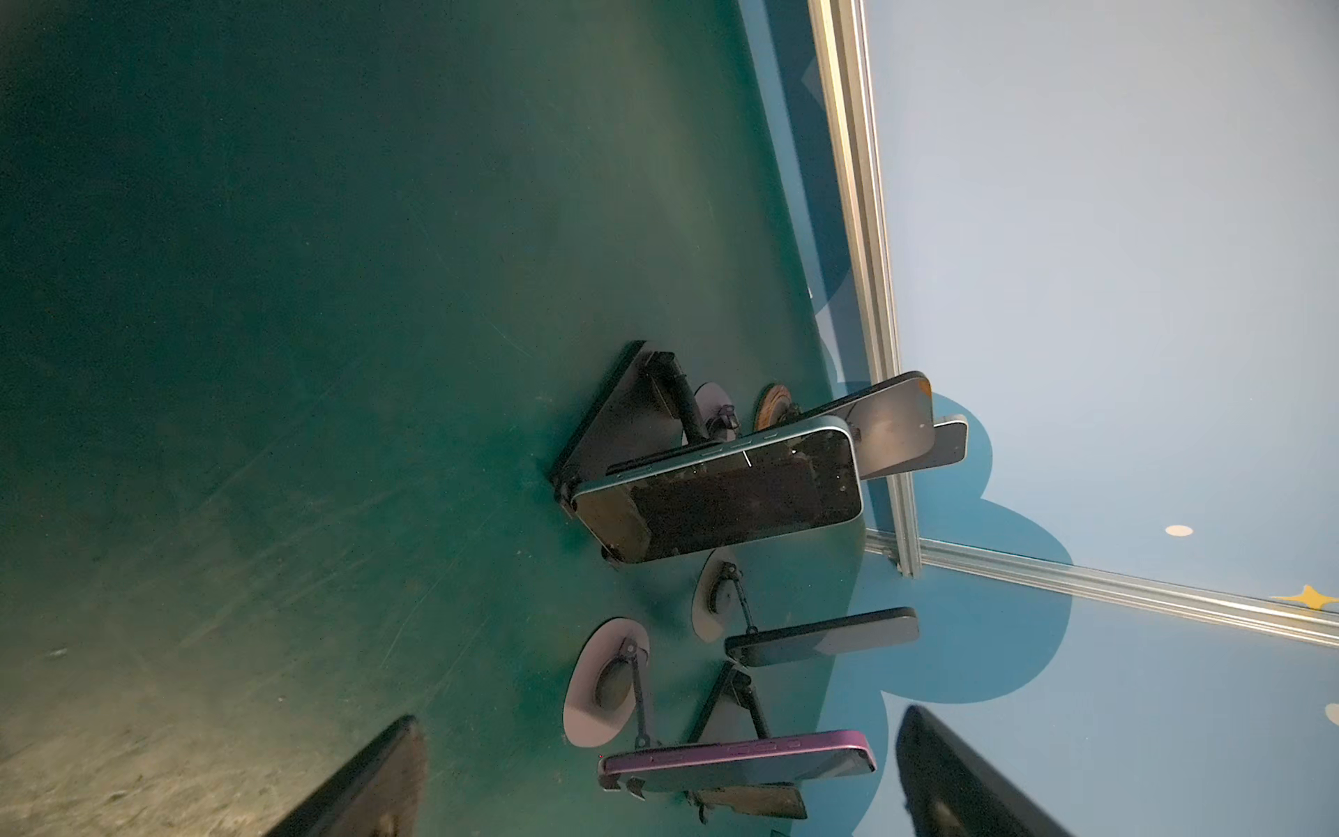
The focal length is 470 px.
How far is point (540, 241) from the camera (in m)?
0.24
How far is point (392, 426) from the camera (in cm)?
19.6
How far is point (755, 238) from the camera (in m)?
0.43
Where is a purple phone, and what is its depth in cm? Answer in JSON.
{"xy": [820, 754], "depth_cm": 23.4}
